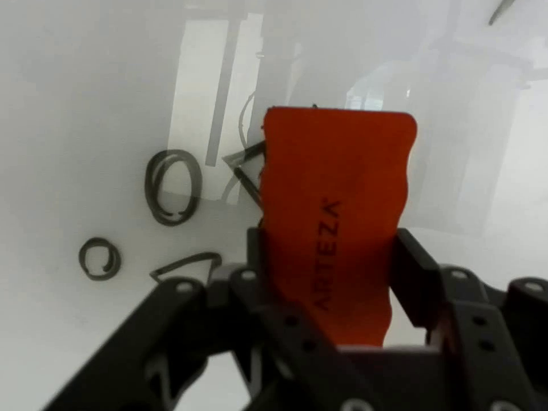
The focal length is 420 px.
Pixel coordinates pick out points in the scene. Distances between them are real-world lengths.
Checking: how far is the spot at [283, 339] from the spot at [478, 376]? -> Approx. 3.7 cm
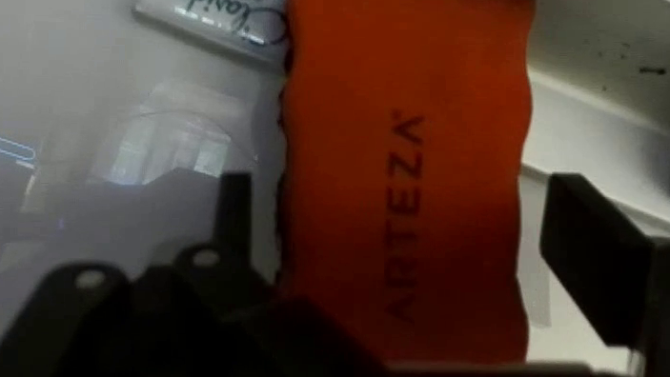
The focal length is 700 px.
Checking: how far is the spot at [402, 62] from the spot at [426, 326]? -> Approx. 5.8 cm
